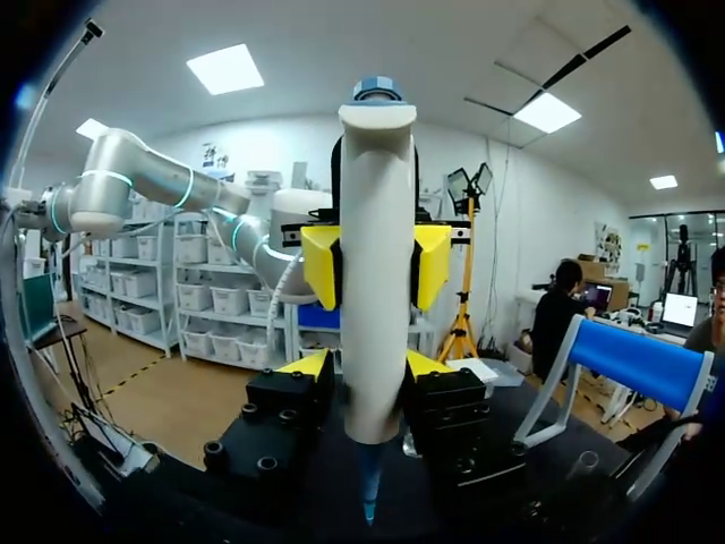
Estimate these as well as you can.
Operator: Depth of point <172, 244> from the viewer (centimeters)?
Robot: Approximately 186.7 centimeters.
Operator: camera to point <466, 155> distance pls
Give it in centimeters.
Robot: Approximately 236.0 centimeters.
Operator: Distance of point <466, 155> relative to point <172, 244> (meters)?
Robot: Approximately 3.339 meters.
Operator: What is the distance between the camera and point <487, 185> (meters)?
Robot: Approximately 1.698 meters.
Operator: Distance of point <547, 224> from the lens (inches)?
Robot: Approximately 97.9 inches.
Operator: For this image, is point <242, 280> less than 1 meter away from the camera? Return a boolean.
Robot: False
